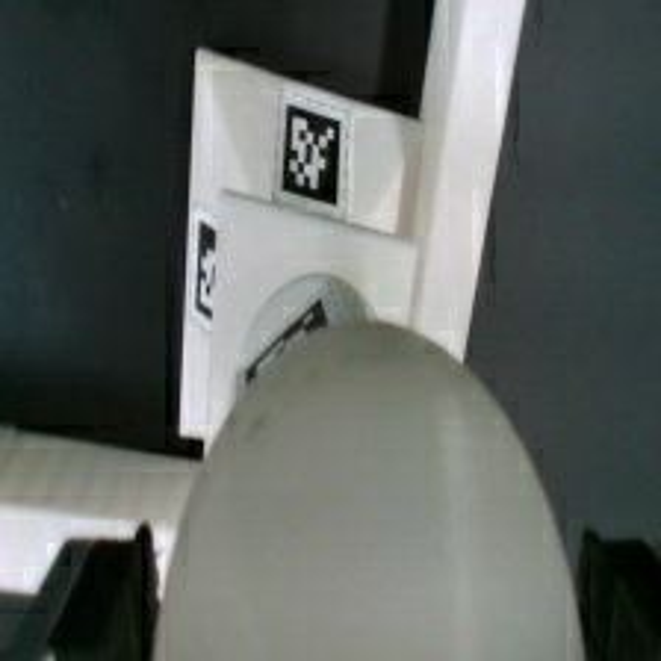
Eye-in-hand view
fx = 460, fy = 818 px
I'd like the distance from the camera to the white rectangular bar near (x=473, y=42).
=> Roughly 15.4 centimetres.
